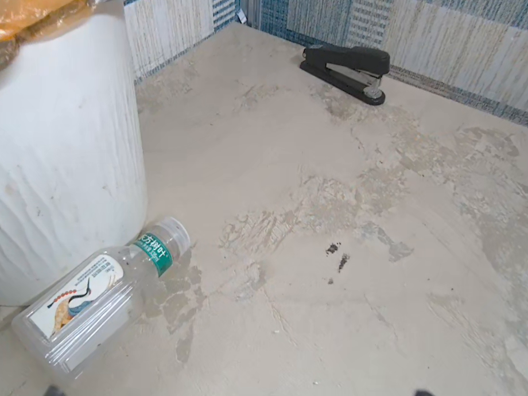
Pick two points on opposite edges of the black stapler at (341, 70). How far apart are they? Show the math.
Actual size ≈ 13.7 cm
Edges: (300, 64), (380, 77)
Apparent size = √((380 − 300)² + (77 − 64)²) = 81 px
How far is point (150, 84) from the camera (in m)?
0.626
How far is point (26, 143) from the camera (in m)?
0.252
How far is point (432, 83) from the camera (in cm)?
66.4
